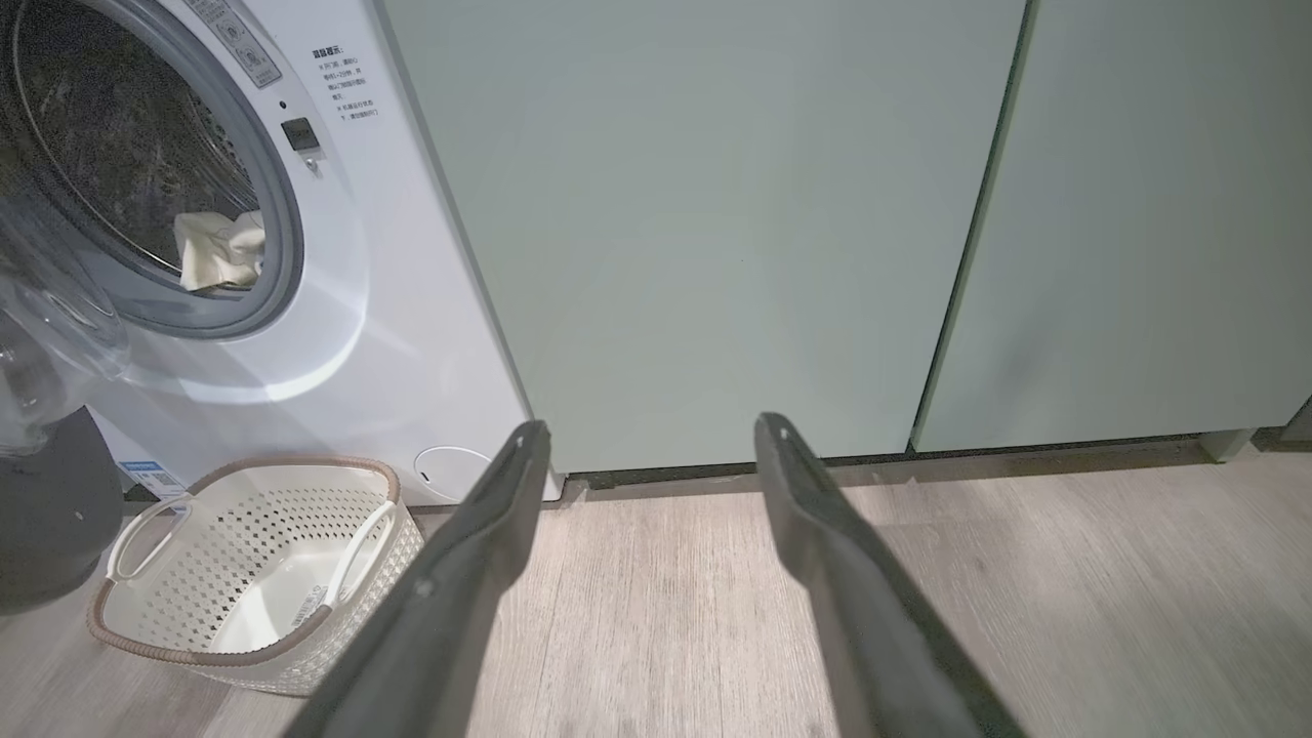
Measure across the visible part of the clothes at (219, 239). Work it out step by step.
Physical size ≈ 8.4 cm
Endpoints: (217, 212), (224, 284)
Size in the image = √((224 - 217)² + (284 - 212)²) = 72 px
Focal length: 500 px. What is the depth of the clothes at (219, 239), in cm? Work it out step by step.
Distance from the camera = focal length · physical size / size in the image = 500 · 8.4 / 72 = 58.3 cm
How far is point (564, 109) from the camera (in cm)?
35.0
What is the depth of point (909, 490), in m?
0.645
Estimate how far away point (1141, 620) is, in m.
0.481
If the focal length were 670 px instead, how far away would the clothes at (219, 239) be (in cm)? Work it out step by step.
Distance from the camera = focal length · physical size / size in the image = 670 · 8.4 / 72 = 78.2 cm
